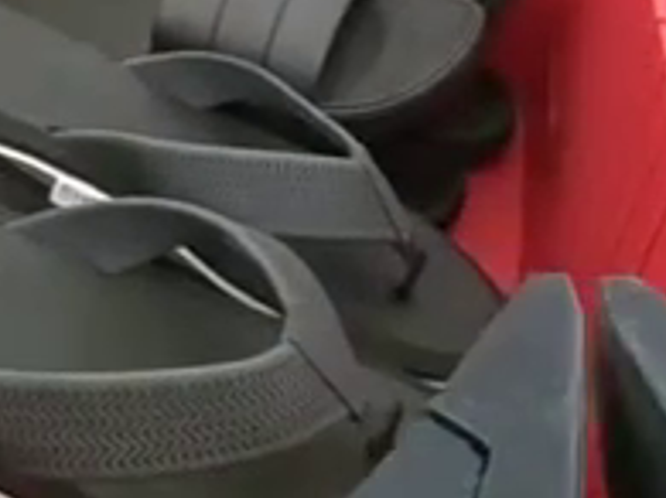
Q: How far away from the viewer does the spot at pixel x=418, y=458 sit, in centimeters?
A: 7.0 cm
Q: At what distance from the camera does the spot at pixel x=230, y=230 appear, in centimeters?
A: 36.4 cm
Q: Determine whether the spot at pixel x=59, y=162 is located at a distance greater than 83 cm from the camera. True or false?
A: false
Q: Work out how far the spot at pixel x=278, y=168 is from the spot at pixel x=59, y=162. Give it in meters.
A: 0.080 m
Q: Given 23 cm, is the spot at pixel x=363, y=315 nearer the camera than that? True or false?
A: false
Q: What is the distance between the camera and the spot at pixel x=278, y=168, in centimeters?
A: 38.5 cm
